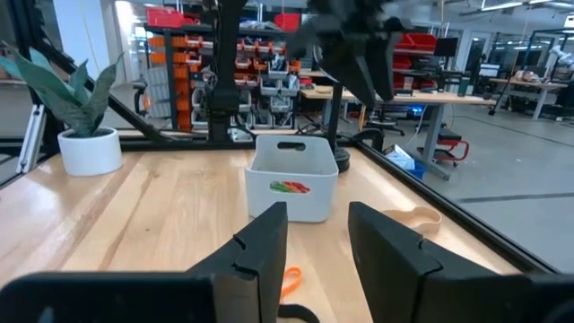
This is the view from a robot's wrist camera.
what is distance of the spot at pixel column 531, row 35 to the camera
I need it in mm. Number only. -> 4757
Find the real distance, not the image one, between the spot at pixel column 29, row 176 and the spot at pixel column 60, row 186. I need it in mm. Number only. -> 91
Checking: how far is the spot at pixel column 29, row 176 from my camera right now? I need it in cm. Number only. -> 53.5
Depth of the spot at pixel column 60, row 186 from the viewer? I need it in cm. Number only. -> 50.4
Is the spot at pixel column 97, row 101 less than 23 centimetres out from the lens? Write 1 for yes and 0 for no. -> 0
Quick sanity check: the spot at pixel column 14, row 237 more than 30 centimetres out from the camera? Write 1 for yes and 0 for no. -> 1
